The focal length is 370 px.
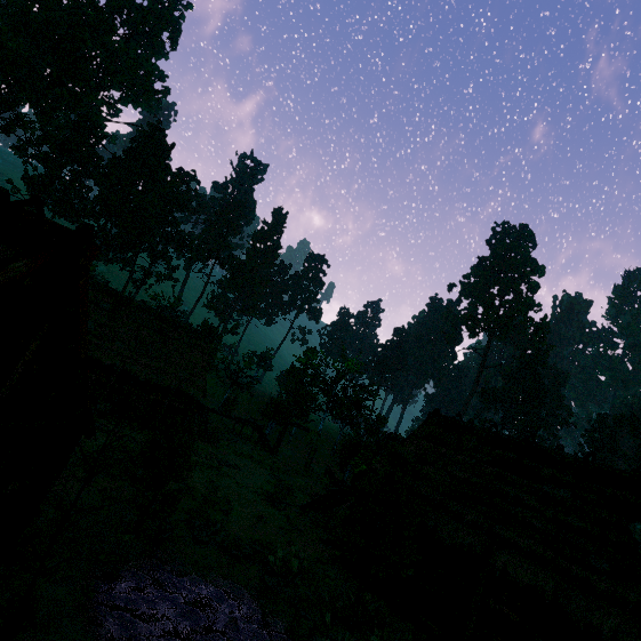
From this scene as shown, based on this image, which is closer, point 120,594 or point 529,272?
point 120,594

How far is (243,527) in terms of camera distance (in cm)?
1709

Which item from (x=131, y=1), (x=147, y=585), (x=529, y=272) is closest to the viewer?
(x=147, y=585)

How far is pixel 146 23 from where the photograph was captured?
5750 centimetres

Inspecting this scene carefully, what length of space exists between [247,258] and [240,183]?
2161cm

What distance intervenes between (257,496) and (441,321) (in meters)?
67.1

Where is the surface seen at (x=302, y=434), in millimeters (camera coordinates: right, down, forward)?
(-2927, 18004, 58481)

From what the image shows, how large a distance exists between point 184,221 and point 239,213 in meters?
15.0

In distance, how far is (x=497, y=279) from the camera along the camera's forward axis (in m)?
67.7

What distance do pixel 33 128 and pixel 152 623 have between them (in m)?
52.8

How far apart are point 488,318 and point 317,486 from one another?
161 ft

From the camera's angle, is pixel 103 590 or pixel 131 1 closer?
pixel 103 590

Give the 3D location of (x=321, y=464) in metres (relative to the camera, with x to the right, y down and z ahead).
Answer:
(0.11, 17.57, 45.40)

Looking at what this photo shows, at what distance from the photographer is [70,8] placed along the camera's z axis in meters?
41.4

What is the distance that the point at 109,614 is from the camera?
10113mm

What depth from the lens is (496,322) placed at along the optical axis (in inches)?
2729

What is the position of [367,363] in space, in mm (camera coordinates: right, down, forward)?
(9493, 8754, 74798)

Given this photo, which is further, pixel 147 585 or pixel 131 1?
pixel 131 1

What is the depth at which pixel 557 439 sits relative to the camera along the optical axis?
66.2 metres

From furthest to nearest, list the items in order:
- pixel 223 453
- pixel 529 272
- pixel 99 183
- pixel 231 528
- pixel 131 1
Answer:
pixel 529 272
pixel 131 1
pixel 99 183
pixel 223 453
pixel 231 528

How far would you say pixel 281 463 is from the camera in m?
34.3

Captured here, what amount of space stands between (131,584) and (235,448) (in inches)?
736

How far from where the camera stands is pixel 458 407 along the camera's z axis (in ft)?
249
